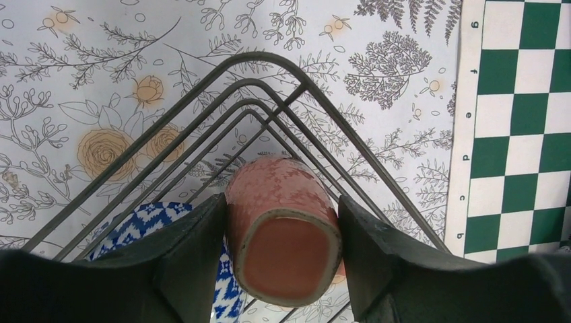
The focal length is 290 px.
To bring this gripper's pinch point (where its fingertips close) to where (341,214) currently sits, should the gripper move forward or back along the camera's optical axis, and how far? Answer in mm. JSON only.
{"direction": "back", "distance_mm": 19}

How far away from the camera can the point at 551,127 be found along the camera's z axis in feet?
0.869

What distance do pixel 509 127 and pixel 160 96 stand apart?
0.968 feet

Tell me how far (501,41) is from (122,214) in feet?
1.105

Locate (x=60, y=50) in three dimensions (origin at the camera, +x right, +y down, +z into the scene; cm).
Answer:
(-15.1, -7.6, 19.0)

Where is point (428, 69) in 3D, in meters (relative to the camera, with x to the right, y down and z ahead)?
(0.116, -0.078, 0.236)

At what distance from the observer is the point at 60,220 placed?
209 mm

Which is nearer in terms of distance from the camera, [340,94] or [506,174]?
[340,94]

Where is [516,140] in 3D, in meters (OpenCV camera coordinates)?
(0.209, -0.021, 0.261)

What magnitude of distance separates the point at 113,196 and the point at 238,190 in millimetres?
122

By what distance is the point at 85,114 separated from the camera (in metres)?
0.199

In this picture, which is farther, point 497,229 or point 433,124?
point 497,229

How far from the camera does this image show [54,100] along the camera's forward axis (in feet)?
0.639

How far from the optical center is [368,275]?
0.089 m

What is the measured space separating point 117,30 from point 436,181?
0.277m

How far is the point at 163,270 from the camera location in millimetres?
67

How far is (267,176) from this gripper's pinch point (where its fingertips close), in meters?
0.016

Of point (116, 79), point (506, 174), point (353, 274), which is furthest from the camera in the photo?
point (506, 174)

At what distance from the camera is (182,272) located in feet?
0.260

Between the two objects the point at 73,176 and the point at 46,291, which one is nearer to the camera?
the point at 46,291

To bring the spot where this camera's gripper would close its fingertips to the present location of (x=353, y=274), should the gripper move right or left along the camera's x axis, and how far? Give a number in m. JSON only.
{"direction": "right", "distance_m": 0.027}

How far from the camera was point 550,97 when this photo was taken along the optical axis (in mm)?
259

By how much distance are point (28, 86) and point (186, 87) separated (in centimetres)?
10.1

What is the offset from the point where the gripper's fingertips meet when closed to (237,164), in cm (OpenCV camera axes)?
(-3.6, -1.9, 7.5)

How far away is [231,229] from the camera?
0.132m

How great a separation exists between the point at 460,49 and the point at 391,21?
0.215ft

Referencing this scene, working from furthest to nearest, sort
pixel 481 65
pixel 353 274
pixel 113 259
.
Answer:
pixel 481 65
pixel 353 274
pixel 113 259
